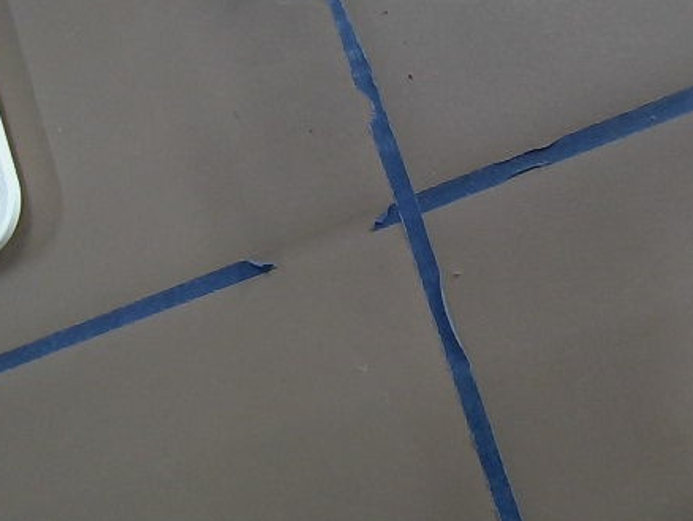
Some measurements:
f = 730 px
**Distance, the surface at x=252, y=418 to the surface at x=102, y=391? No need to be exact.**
Just about 87 millimetres.

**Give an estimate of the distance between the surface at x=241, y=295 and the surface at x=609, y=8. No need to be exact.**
Best guess: 218 millimetres.

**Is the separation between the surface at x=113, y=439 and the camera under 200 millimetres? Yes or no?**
no

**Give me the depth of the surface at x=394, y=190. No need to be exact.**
Maybe 345 millimetres.

